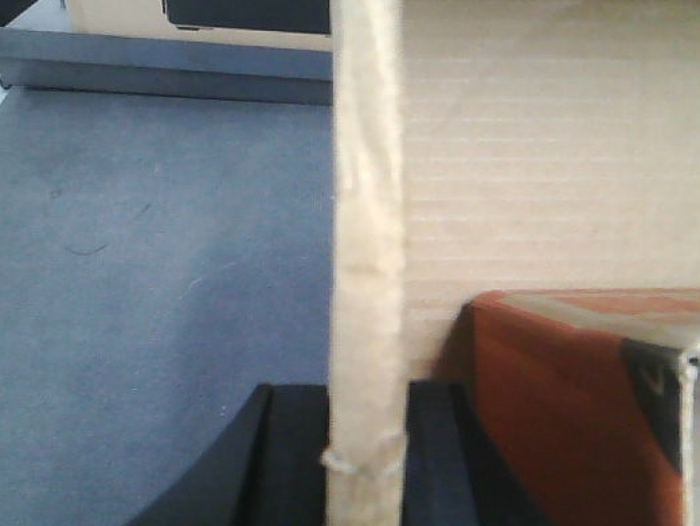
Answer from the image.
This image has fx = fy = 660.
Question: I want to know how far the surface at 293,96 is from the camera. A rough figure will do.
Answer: 85 cm

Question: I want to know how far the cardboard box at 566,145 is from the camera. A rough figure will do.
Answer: 26 cm

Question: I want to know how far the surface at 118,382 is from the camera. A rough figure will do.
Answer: 55 cm

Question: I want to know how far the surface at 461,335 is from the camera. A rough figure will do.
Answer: 25 cm

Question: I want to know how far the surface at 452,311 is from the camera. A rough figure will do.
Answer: 25 cm

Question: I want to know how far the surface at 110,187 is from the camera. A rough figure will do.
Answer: 73 cm

